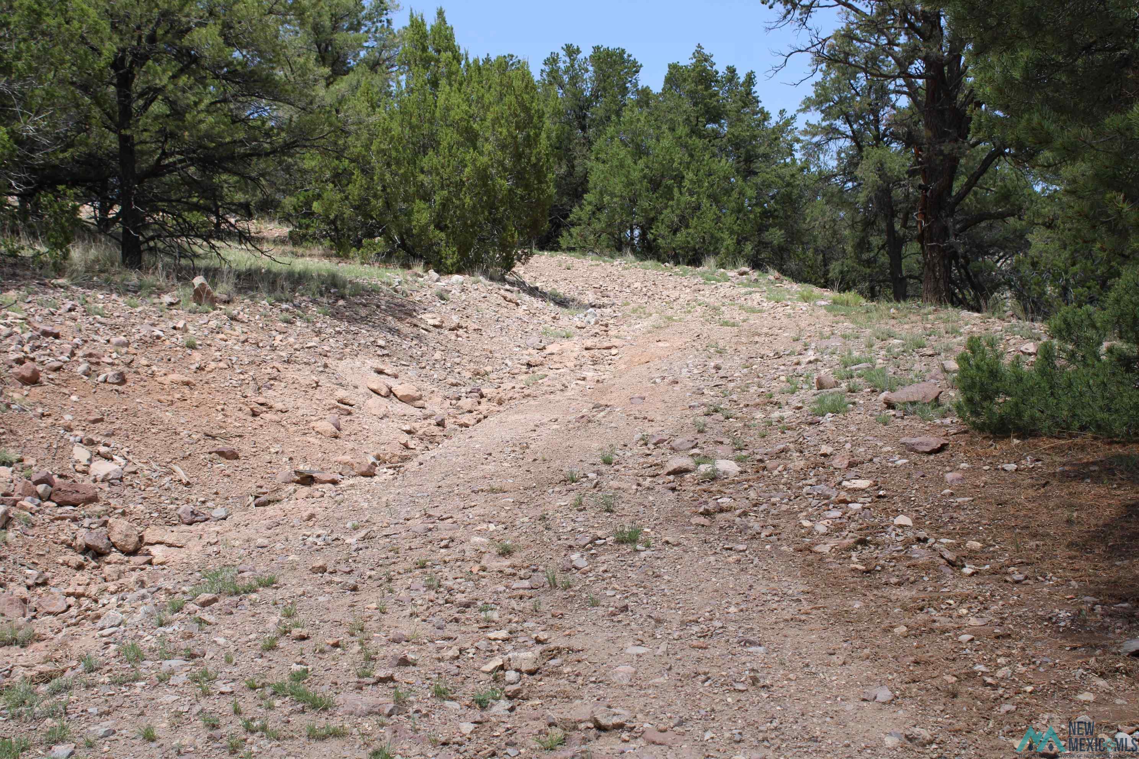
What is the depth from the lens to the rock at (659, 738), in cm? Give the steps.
Edges: (642, 734), (683, 740)
True size parallel to the image plane ≈ 17.6 cm
Size in pixels = √((683 - 642)² + (740 - 734)²) = 41 px
Focal length ≈ 800 px
Depth = focal length · true size / size in pixels = 800 · 17.6 / 41 = 343.4 cm
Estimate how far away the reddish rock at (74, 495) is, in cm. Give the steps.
Edges: (50, 495), (98, 495)
True size parallel to the image plane ≈ 32.4 cm
Size in pixels = 98 - 50 = 48 px
Depth = focal length · true size / size in pixels = 800 · 32.4 / 48 = 540.0 cm
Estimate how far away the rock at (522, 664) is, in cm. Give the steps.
Edges: (506, 664), (540, 664)
True size parallel to the image plane ≈ 17.2 cm
Size in pixels = 540 - 506 = 34 px
Depth = focal length · true size / size in pixels = 800 · 17.2 / 34 = 404.7 cm
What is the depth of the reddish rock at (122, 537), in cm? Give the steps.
Edges: (124, 520), (124, 553)
True size parallel to the image plane ≈ 21.8 cm
Size in pixels = 553 - 520 = 33 px
Depth = focal length · true size / size in pixels = 800 · 21.8 / 33 = 528.5 cm
